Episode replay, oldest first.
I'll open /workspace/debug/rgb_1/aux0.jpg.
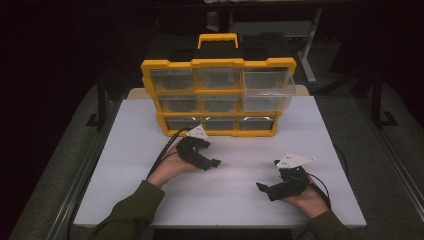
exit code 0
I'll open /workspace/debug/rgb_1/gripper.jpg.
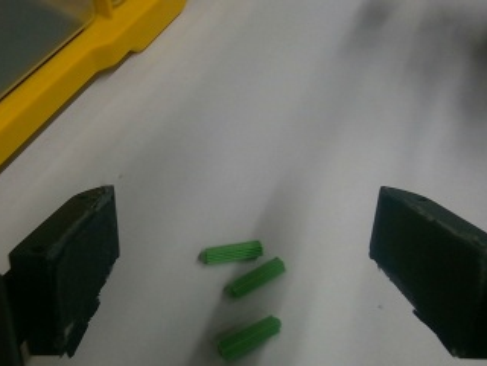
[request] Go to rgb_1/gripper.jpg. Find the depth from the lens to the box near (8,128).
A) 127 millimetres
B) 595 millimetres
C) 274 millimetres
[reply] A
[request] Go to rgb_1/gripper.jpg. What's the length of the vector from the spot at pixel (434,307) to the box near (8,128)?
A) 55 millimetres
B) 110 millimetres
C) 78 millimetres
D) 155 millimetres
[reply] D
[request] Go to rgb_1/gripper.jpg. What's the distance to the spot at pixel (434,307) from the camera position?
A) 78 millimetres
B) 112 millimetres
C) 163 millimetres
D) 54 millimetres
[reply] A
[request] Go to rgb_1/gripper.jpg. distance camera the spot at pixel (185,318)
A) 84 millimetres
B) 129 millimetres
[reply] B
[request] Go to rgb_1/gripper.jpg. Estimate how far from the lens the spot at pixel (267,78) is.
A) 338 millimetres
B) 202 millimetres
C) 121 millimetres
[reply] B
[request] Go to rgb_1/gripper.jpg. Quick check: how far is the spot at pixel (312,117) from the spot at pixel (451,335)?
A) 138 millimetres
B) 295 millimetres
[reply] A
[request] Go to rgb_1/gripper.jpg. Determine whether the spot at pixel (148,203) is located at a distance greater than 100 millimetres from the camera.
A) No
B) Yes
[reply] B
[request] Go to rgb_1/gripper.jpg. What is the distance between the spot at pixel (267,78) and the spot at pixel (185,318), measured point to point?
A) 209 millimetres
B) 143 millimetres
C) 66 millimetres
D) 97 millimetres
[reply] B
